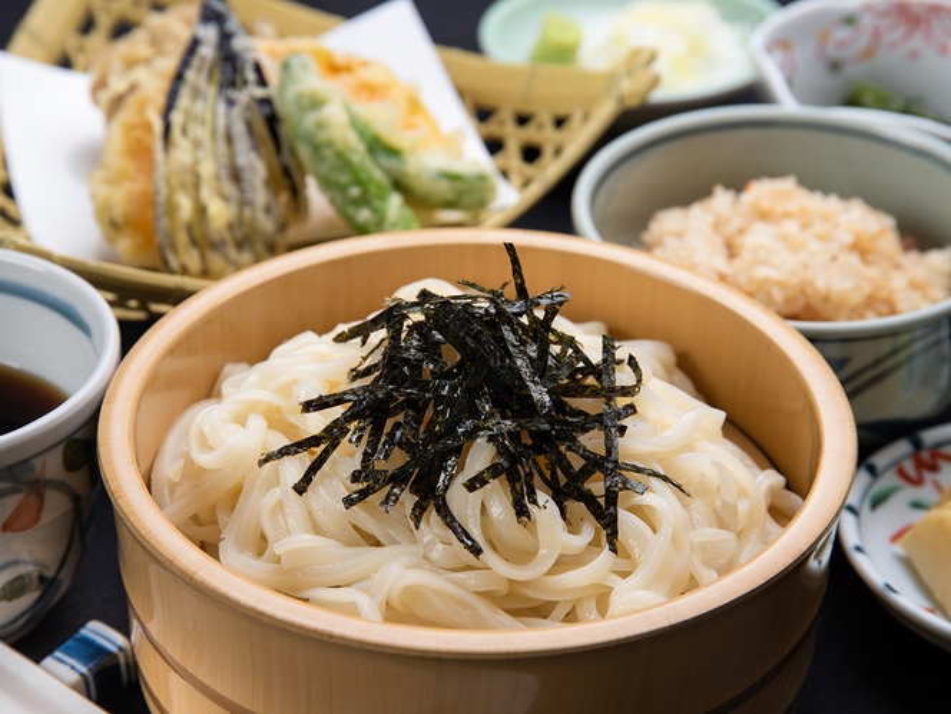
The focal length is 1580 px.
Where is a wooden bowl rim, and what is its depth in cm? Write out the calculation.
Pixel: (466, 641)
Endpoints: (105, 469), (850, 475)
Span in pixels = sqrt((850 - 105)^2 + (475 - 469)^2) = 745 px
Real span ≈ 19.7 cm
Depth = focal length * real span / span in pixels = 1580 * 19.7 / 745 = 41.8 cm
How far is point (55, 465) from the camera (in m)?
0.483
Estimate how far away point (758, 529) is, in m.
0.468
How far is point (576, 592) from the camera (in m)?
0.442
